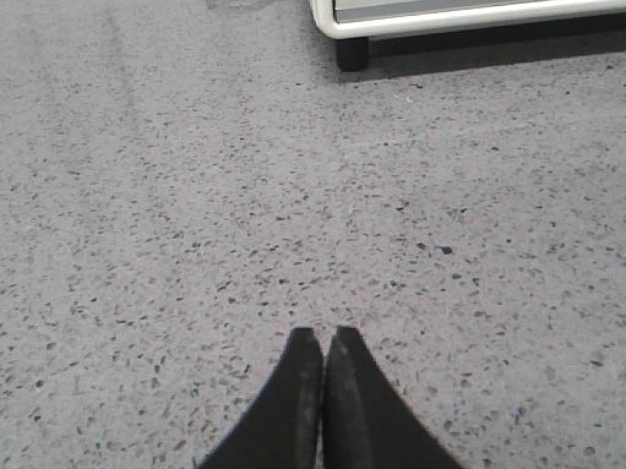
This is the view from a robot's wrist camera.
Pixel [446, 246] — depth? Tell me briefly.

The depth is 20.7 centimetres.

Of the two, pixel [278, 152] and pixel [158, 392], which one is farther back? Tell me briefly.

My answer is pixel [278, 152].

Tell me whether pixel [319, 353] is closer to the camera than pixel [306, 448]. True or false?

False.

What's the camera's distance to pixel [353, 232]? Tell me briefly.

Its depth is about 21.8 centimetres.

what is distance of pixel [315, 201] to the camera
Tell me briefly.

Looks like 23.5 centimetres.

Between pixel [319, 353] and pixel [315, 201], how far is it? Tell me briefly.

roughly 13.8 centimetres

